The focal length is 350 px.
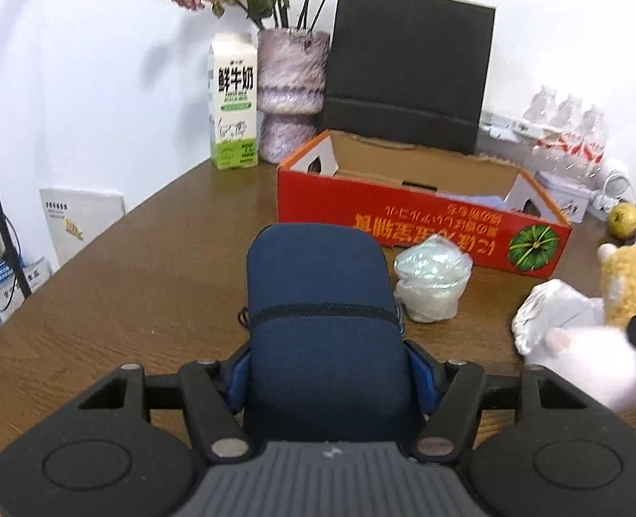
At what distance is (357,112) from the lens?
531 mm

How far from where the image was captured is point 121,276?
0.304m

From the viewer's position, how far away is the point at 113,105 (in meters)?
0.719

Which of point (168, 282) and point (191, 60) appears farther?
point (191, 60)

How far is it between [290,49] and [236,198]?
25.8 cm

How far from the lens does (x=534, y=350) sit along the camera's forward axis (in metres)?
0.157

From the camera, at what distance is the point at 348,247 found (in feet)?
0.540

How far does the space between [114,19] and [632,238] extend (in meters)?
1.205

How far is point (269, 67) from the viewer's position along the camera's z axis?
50.8 centimetres

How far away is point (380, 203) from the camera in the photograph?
35.0 centimetres

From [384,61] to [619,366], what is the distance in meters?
0.516

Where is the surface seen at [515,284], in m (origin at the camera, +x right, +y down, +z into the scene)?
(0.211, 0.027, 0.332)

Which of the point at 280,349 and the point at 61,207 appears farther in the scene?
the point at 61,207

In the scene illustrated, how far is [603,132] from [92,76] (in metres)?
1.198

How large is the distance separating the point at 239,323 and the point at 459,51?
0.494 metres

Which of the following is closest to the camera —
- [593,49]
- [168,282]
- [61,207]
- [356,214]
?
[168,282]

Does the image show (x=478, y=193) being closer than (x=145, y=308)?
No

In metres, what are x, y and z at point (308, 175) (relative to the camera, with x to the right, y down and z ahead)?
(-0.010, -0.085, 0.354)

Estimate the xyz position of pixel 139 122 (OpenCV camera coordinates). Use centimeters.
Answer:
(-43.8, -33.0, 73.2)

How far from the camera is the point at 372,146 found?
54.0 cm

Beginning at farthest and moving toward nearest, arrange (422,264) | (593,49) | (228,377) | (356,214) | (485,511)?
1. (593,49)
2. (356,214)
3. (422,264)
4. (228,377)
5. (485,511)

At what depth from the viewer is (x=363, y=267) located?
0.157m

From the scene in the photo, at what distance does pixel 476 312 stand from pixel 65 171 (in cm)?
112.1
